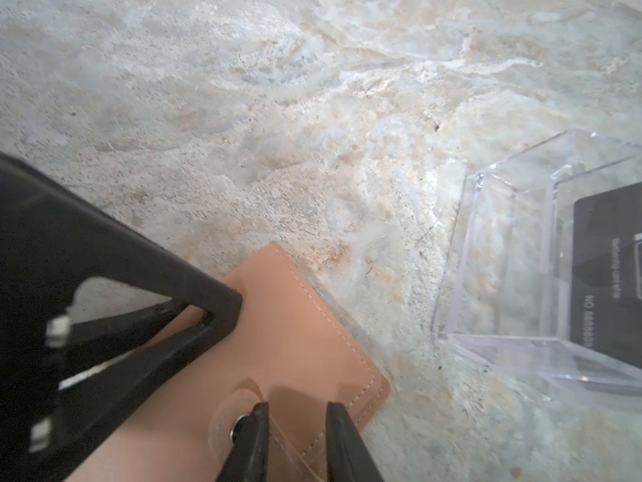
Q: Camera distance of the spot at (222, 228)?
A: Around 0.137 m.
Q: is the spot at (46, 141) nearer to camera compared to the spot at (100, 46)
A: yep
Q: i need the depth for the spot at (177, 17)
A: 0.191 m from the camera.
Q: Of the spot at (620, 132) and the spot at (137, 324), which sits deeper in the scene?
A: The spot at (620, 132), by depth.
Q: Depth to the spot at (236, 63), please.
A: Estimated at 0.186 m.
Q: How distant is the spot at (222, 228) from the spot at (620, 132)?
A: Straight line: 0.304 m.
